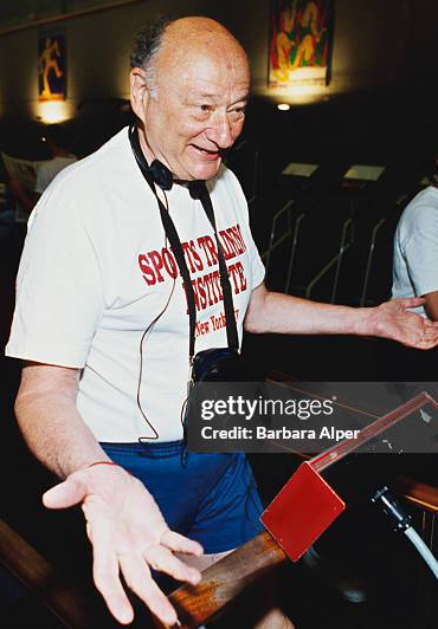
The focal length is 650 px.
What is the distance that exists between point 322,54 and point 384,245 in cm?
273

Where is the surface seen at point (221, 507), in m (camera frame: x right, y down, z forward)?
(0.01, 0.46, 1.56)

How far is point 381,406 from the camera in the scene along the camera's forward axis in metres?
1.95

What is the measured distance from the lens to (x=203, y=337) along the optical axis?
1424 millimetres

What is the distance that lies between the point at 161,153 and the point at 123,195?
14 centimetres

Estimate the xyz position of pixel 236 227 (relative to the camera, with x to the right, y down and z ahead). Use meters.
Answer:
(0.04, -0.22, 1.61)

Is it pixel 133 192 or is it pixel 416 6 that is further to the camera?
pixel 416 6

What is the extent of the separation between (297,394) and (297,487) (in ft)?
3.74

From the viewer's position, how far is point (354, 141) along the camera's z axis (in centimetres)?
721

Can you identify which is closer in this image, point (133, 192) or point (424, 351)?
point (133, 192)

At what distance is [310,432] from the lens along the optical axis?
1853 millimetres

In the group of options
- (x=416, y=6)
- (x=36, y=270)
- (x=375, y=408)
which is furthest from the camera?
(x=416, y=6)

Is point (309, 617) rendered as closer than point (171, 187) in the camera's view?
No

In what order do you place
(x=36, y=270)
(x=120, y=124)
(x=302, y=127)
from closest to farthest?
(x=36, y=270) → (x=302, y=127) → (x=120, y=124)

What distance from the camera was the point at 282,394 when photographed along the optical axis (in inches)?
74.7

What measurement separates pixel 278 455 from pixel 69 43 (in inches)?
420

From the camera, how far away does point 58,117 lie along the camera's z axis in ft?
38.9

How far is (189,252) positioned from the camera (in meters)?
1.41

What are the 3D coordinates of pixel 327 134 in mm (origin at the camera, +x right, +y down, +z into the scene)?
(1257, -2095, 7433)

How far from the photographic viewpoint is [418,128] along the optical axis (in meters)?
6.53

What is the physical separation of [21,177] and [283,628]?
15.3ft

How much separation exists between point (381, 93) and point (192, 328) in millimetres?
6306

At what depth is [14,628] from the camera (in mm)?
1532
